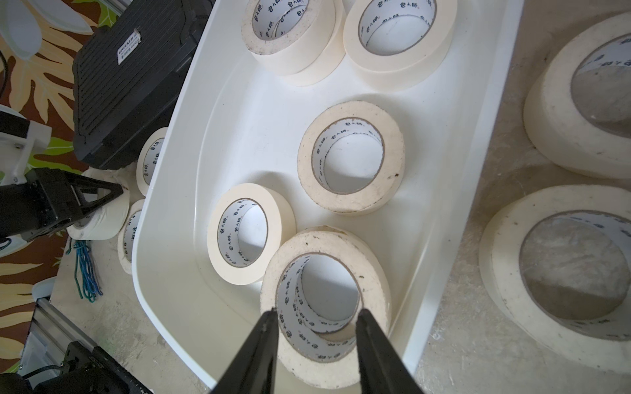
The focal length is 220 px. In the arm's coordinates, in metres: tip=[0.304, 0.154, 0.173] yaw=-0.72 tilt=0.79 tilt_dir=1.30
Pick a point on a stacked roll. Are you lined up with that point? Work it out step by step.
Stacked roll: pixel (374, 273)
Where the gripper would land if it went straight down: (359, 291)
Gap right in the image ≈ 0.011 m
Gap up in the image ≈ 0.013 m
Image right, in the arm's axes = (cos(yaw), sin(yaw)) = (cos(-0.72), sin(-0.72)) = (0.752, -0.659)
Image up, in the arm's axes = (-sin(yaw), cos(yaw)) = (0.659, 0.752)
Move = gap right × image right + gap up × image up = 0.011 × (0.752, -0.659) + 0.013 × (0.659, 0.752) = (0.017, 0.003) m
Target = tip + move = (0.304, 0.154) + (0.017, 0.003) = (0.321, 0.157) m
Length of the move = √(0.017² + 0.003²) = 0.017 m
Lined up (within 0.02 m)? 0.017 < 0.02, so yes
